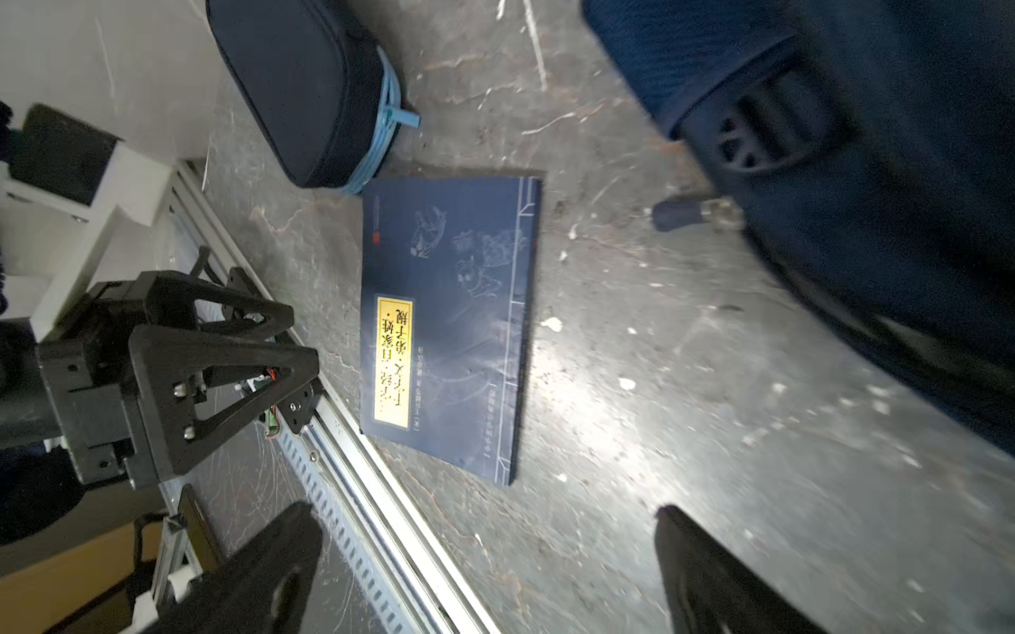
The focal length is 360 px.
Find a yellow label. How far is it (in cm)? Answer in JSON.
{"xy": [395, 363], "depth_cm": 26.4}
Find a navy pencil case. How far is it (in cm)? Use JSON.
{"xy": [307, 82], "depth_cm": 25.5}
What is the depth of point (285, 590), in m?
0.081
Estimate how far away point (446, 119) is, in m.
0.247
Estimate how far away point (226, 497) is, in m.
0.518
